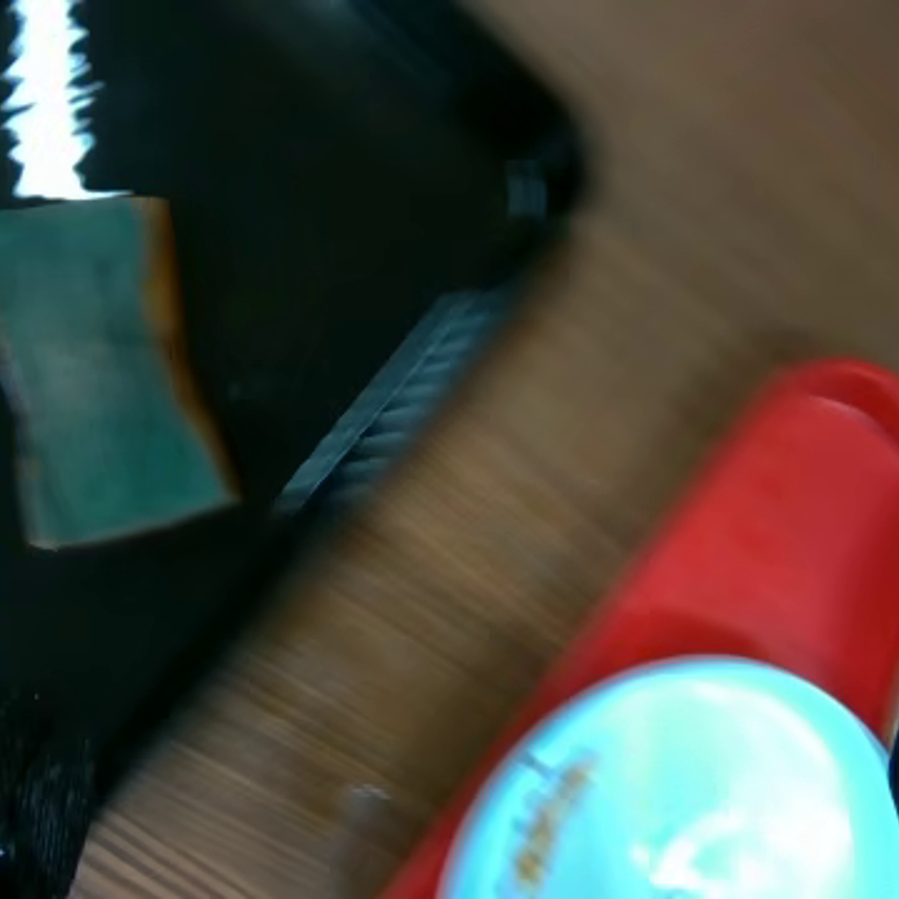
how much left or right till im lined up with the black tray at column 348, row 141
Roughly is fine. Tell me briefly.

5 cm to the left, more or less.

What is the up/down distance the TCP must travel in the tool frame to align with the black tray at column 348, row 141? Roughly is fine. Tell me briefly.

Target offset 5 cm up.

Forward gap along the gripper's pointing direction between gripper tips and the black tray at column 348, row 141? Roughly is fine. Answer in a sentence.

I'd say 21 cm.

